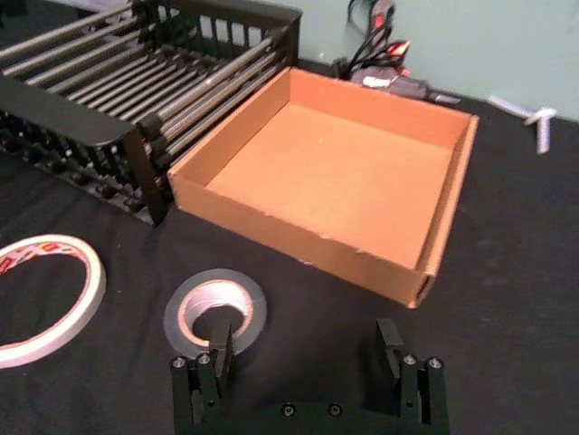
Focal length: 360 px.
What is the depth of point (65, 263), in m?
0.258
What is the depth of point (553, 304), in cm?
24.3
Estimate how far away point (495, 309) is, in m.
0.240
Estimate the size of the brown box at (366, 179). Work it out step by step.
Actual size ≈ 20.1 cm
Edge pixels: (226, 119), (453, 216)
Size in pixels = √((453 - 226)² + (216 - 119)²) = 247 px
